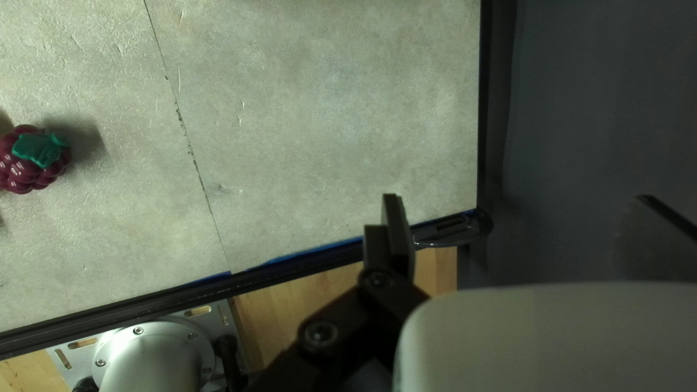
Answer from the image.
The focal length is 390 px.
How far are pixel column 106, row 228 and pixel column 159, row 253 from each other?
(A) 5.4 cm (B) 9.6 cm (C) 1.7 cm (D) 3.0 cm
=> (A)
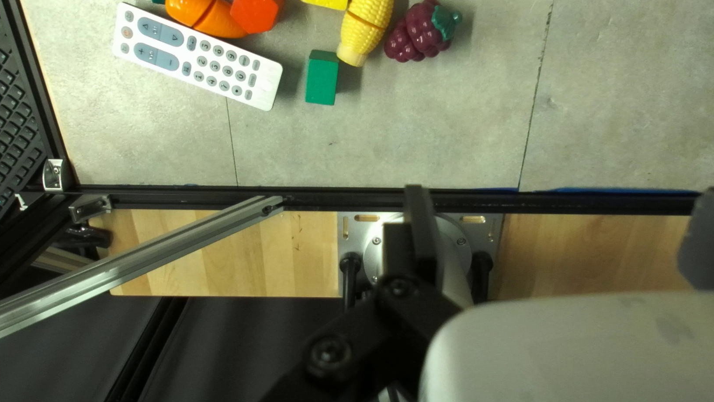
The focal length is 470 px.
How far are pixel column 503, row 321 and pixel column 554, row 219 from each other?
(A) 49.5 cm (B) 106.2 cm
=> (A)
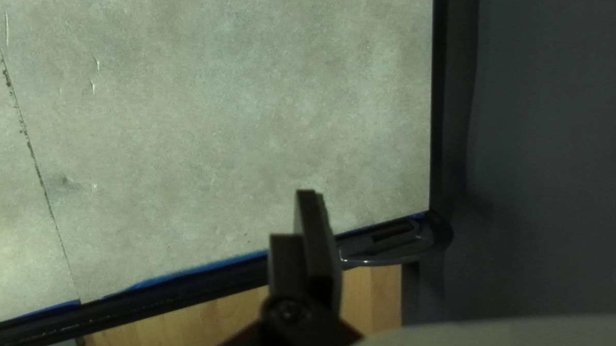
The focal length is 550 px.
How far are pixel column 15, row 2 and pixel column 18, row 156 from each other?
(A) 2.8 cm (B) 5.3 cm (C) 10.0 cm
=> (C)
